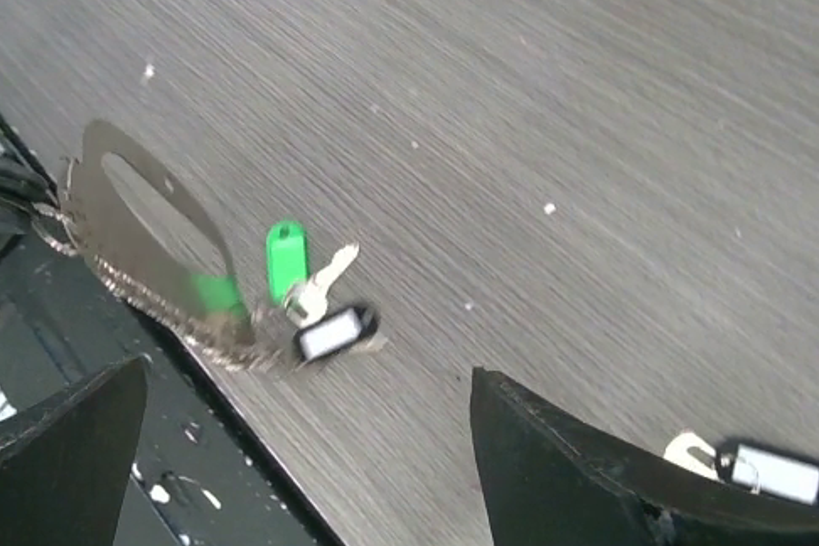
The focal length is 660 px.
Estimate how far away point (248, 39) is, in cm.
41.3
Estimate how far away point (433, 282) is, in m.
0.34
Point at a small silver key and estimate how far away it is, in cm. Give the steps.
Position in the image: (307, 300)
Edge pixels: (291, 319), (357, 253)
Apparent size = √((357 − 291)² + (319 − 253)²) = 93 px
Physical size ≈ 5.1 cm
Distance = focal length × physical size / apparent size = 660 × 5.1 / 93 = 36.2 cm
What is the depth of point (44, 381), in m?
0.41
